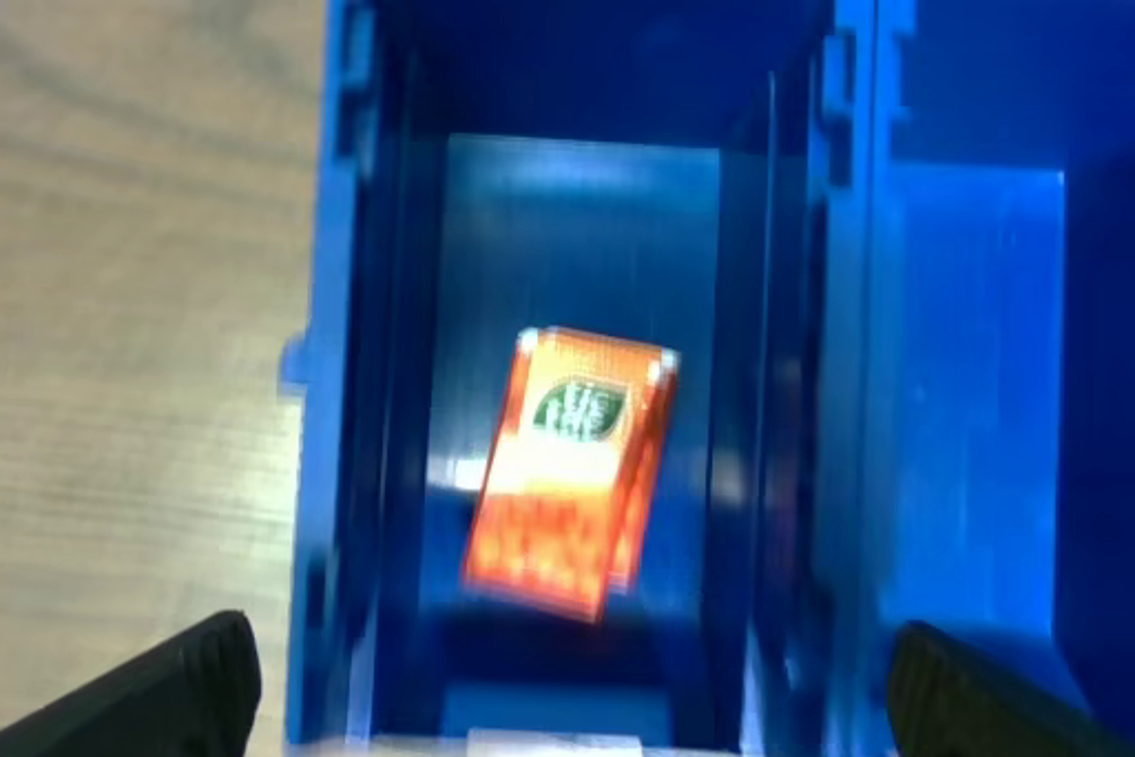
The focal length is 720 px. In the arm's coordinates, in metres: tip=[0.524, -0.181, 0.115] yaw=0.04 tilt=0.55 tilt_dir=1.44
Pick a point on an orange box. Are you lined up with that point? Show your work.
Orange box: pixel (576, 454)
Going straight down, the gripper lands at: (547, 585)
Error right in the picture: about 0.006 m
Error up in the picture: about 0.029 m
Picture right, in the arm's axes = (cos(yaw), sin(yaw)) = (cos(0.04), sin(0.04)) = (0.999, 0.040)
Picture up, in the arm's axes = (-sin(yaw), cos(yaw)) = (-0.040, 0.999)
Move = error right * picture right + error up * picture up = 0.006 * (0.999, 0.040) + 0.029 * (-0.040, 0.999) = (0.005, 0.029) m
Target = tip + move = (0.524, -0.181) + (0.005, 0.029) = (0.529, -0.152) m
Length of the move = sqrt(0.005^2 + 0.029^2) = 0.029 m
Lined up (within 0.02 m)? 0.029 >= 0.02, so no
